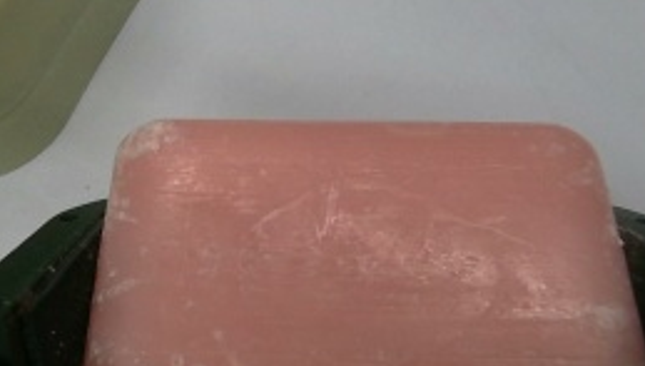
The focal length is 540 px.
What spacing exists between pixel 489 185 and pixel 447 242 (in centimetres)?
1.1

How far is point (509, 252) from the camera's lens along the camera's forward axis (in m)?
0.071

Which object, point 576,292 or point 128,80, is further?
point 128,80

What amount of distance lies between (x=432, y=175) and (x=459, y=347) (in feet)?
0.076

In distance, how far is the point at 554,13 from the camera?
0.134m

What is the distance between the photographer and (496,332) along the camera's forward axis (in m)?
0.066

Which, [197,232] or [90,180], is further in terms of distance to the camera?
[90,180]

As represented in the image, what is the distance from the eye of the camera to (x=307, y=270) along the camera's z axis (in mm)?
68

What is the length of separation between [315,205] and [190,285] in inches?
0.76

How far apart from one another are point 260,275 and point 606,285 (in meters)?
0.045

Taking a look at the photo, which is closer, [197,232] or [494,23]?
[197,232]

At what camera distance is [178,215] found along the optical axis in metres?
0.072

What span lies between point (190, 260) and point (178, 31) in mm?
76

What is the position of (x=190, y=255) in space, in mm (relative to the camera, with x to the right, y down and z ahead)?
(-17, 9, 69)

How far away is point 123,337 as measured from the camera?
0.214 feet

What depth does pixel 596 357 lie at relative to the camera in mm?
66

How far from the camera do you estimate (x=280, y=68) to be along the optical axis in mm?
124

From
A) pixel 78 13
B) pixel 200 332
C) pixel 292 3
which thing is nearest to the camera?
pixel 200 332

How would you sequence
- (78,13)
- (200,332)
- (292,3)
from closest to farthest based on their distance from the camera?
(200,332)
(78,13)
(292,3)

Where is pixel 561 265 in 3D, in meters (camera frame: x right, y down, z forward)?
(0.031, 0.011, 0.071)

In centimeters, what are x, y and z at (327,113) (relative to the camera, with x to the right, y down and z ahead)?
(0.1, -1.5, 12.0)

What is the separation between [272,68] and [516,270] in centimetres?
7.5

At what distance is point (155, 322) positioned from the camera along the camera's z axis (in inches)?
2.59
